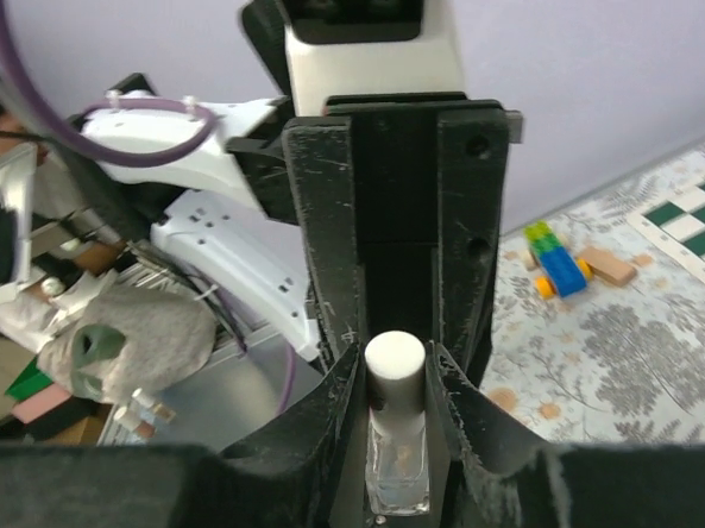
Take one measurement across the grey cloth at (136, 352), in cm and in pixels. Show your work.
Actual size ≈ 17.7 cm
Edges: (89, 304), (169, 386)
Size in pixels = sqrt((169 - 89)^2 + (386 - 304)^2) = 115 px
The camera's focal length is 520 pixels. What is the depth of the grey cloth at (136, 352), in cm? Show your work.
Depth = focal length * actual size / size in pixels = 520 * 17.7 / 115 = 80.0 cm
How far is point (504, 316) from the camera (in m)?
0.63
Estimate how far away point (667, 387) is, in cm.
47.2
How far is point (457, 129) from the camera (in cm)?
15.6
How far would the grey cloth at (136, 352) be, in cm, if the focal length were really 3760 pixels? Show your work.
Depth = focal length * actual size / size in pixels = 3760 * 17.7 / 115 = 578.7 cm
